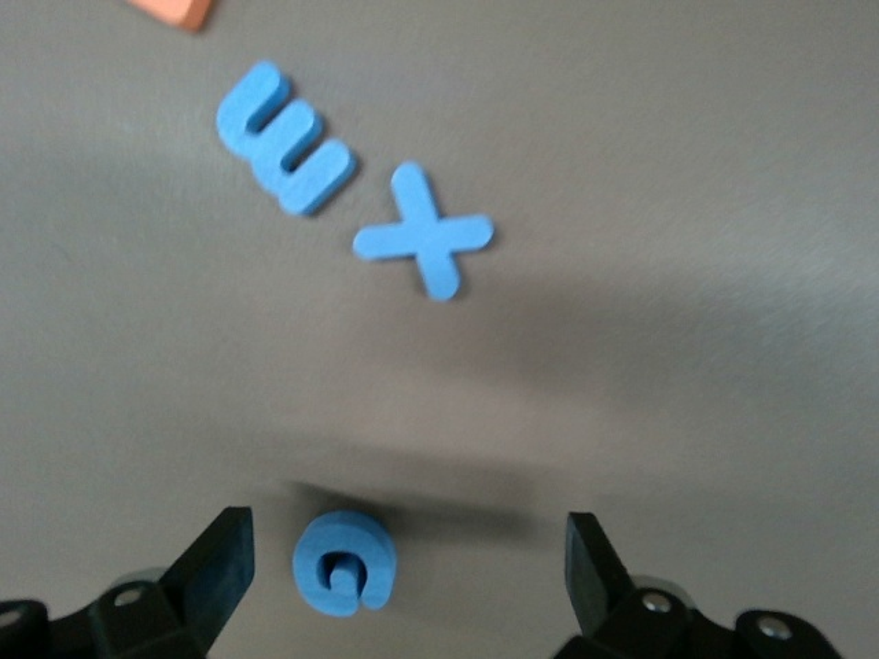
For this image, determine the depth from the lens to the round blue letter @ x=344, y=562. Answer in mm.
166 millimeters
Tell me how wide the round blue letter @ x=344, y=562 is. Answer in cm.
3.2 centimeters
